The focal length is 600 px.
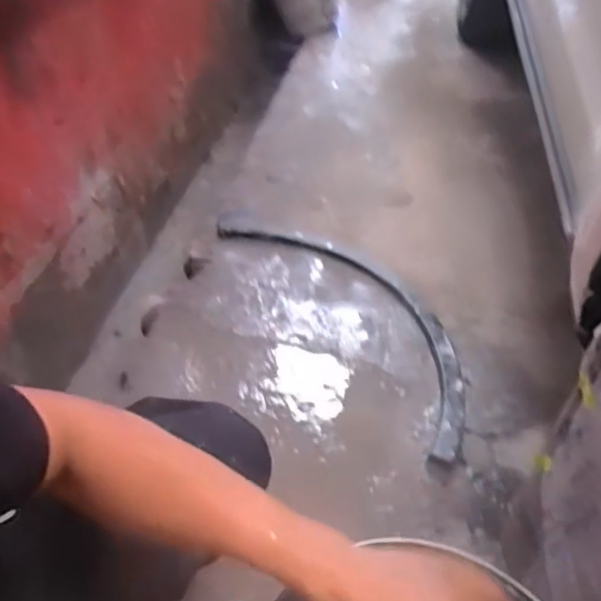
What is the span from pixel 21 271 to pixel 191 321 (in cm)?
34.8

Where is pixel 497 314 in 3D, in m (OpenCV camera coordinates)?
(0.438, 0.032, 1.341)

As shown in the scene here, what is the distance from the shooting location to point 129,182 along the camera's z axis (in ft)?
5.331

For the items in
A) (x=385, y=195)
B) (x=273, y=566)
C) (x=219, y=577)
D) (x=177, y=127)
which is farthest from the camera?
(x=177, y=127)

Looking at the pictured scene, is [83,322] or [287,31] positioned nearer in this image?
[83,322]

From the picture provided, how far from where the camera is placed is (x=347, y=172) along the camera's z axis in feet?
5.662

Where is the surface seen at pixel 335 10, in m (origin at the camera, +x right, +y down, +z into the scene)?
(0.144, -1.190, 2.472)

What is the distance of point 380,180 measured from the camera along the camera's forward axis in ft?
5.539

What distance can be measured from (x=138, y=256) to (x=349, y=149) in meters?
0.725

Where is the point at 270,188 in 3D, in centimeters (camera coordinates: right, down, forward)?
(-8.3, -30.9, 166.3)

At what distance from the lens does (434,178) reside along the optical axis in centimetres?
165.6

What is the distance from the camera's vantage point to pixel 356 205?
1596 millimetres

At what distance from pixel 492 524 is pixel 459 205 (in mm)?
888

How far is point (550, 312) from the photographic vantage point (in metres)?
1.387

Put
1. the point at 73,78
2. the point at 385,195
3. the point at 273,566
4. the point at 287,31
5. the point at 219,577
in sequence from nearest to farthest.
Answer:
the point at 273,566 → the point at 219,577 → the point at 73,78 → the point at 385,195 → the point at 287,31

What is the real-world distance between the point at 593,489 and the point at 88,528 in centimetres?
50.9

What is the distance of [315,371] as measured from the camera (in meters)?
1.153

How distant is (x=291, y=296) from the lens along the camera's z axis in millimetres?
1371

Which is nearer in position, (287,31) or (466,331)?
(466,331)

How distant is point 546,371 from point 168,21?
1.404 meters

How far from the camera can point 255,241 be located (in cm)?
144.9

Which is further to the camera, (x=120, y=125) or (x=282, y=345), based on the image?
(x=120, y=125)

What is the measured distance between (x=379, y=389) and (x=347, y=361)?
0.091 m
